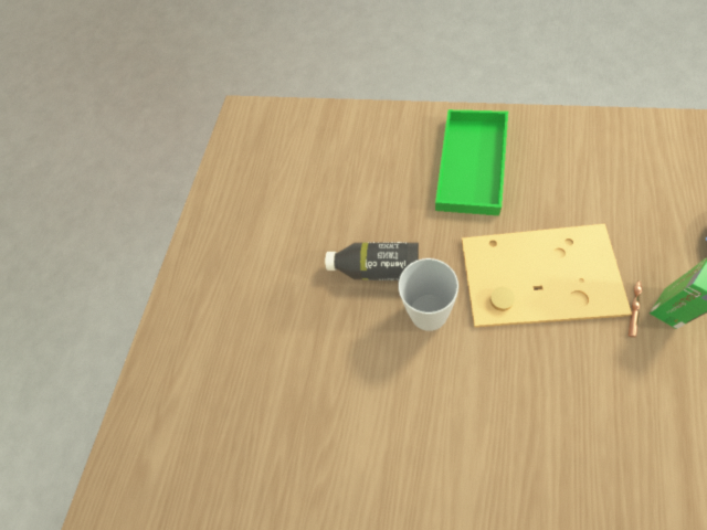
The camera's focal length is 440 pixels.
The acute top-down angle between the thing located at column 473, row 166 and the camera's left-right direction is 79°.
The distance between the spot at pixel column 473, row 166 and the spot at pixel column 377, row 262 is 26 centimeters.
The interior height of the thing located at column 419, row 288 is 11 centimeters.
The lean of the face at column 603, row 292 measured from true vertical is 90°.
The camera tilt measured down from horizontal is 65°.
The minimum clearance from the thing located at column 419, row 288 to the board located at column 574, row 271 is 3 centimeters.
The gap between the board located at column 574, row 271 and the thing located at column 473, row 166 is 4 centimeters.
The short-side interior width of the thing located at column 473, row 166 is 9 centimeters.
